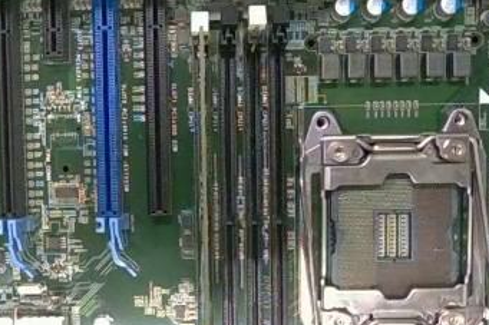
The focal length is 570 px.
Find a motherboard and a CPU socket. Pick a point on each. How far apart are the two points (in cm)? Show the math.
Motherboard: at (264, 120), depth: about 23.2 cm
CPU socket: at (397, 259), depth: about 23.2 cm
Offset across the image: about 7.9 cm
Depth offset = 23.2 - 23.2 = 0.0 cm
Straight-line distance = sqrt(offset across the image^2 + depth offset^2) = sqrt(7.9^2 + 0.0^2) = 7.9 cm
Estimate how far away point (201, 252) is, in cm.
23.6
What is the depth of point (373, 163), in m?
0.226
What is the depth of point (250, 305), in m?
0.237
